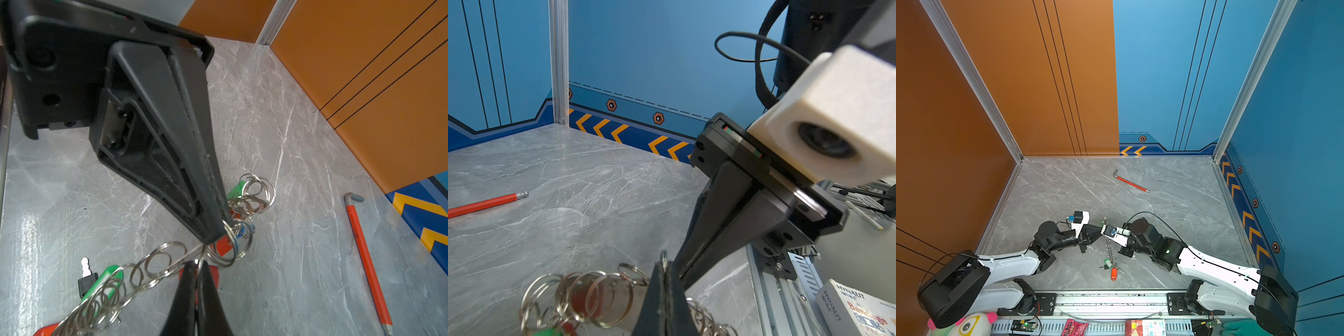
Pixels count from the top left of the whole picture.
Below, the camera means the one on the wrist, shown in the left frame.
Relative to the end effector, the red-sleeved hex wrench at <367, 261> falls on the right.
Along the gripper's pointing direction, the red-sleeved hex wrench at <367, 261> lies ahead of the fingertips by 15.2 cm.
